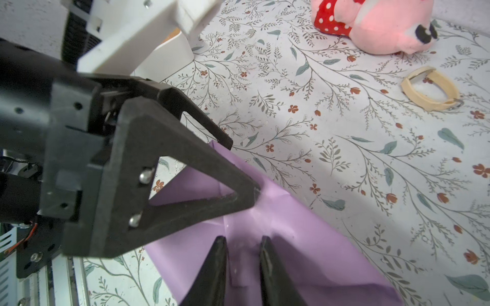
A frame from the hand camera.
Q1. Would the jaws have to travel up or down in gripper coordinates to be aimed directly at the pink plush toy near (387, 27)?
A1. up

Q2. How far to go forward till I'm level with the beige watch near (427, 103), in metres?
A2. 0.176

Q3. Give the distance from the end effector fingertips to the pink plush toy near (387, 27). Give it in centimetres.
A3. 34.5

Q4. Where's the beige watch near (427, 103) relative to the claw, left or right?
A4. right

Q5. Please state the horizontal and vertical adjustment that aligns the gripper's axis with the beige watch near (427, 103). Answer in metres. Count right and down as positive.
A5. 0.262, -0.033

